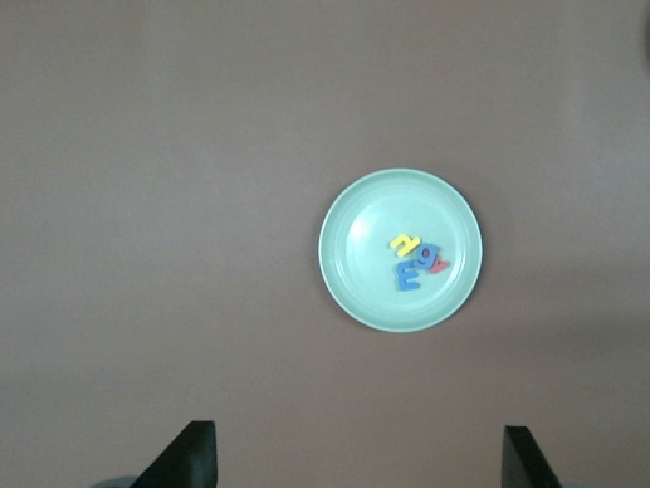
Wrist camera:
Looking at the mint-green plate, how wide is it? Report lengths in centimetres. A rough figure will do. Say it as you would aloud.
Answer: Twenty centimetres.
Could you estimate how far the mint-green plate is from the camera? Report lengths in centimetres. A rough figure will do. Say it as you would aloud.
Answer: Sixty-two centimetres.
